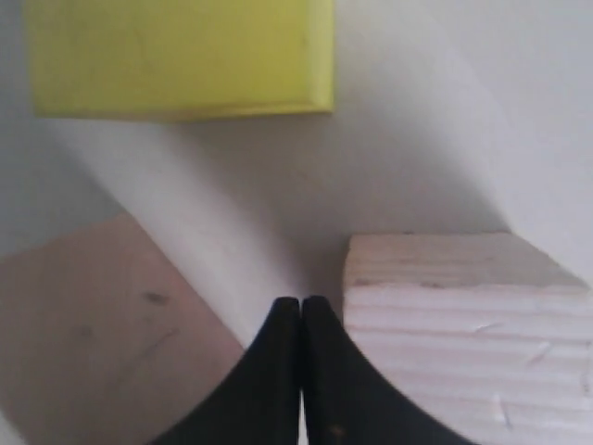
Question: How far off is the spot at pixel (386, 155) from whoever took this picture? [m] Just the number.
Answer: 0.145

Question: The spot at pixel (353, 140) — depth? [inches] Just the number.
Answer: 5.7

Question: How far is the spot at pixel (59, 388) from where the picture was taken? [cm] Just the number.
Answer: 10.5

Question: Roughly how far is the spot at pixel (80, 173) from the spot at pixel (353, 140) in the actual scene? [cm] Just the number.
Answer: 9.7

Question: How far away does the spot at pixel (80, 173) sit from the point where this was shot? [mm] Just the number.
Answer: 163

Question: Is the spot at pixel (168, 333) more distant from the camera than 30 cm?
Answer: nope

